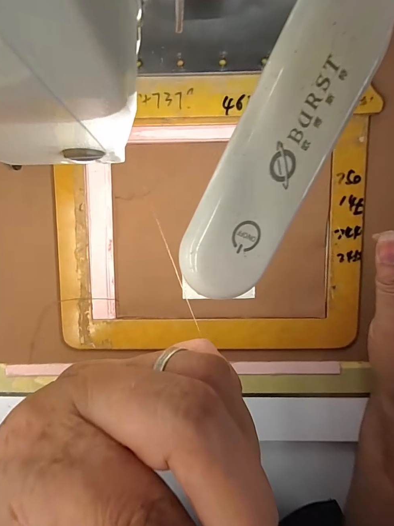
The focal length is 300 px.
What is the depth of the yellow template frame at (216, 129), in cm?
23.6
